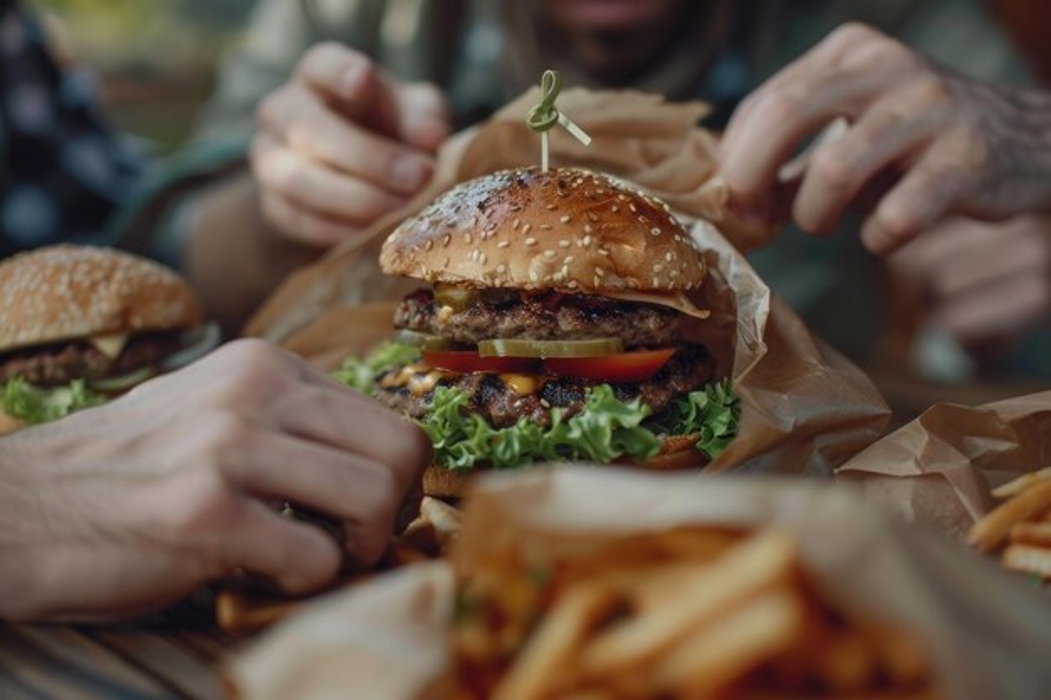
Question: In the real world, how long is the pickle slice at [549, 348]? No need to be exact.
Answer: It comes to about 5 cm.

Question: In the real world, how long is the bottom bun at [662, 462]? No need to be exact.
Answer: It comes to about 10 cm.

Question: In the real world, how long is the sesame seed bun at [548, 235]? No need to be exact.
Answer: It comes to about 11 cm.

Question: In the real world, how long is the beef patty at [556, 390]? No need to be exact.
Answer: It comes to about 12 cm.

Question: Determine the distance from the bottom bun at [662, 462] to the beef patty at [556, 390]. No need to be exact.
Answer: That's roughly 5 cm.

